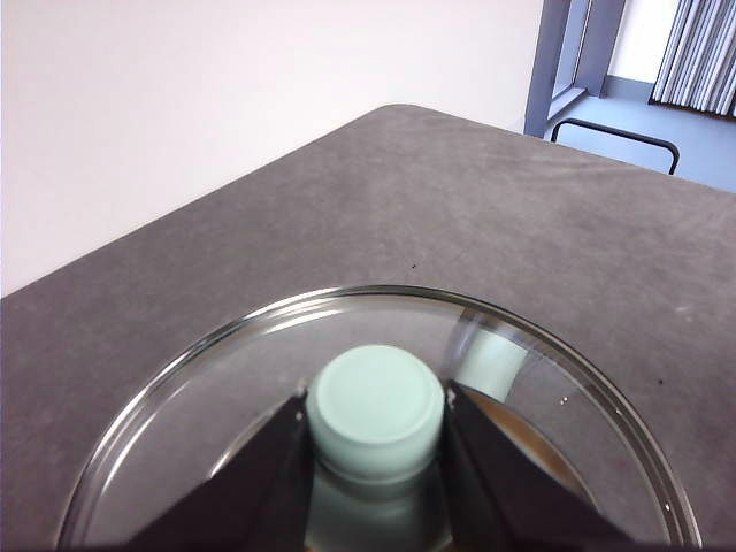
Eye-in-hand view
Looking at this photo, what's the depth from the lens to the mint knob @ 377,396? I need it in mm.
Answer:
108
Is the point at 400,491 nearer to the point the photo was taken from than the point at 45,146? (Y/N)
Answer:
Y
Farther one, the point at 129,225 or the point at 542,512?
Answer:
point at 129,225
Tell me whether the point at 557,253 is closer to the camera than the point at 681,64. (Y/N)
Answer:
Y
